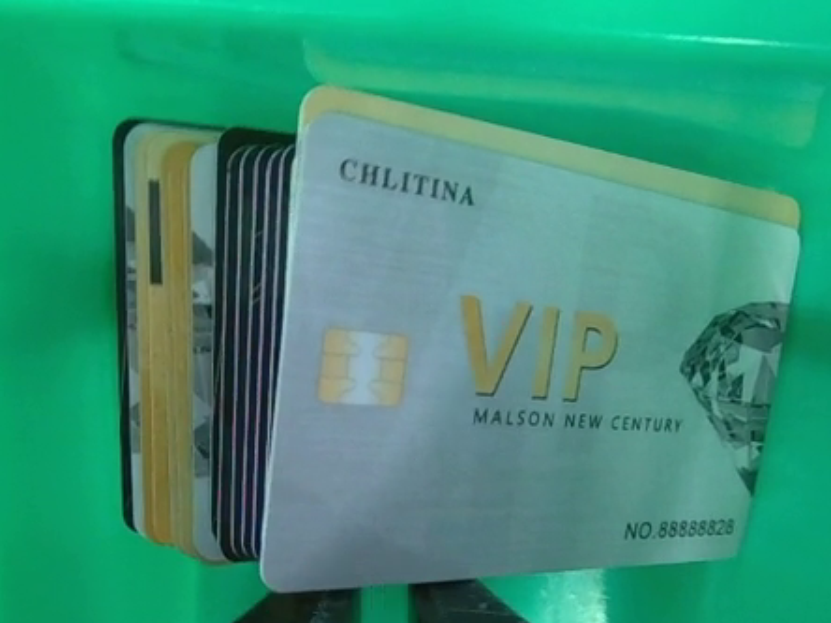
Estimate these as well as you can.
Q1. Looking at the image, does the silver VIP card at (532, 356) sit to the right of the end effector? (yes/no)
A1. yes

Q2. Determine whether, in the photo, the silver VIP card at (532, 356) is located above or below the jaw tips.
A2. above

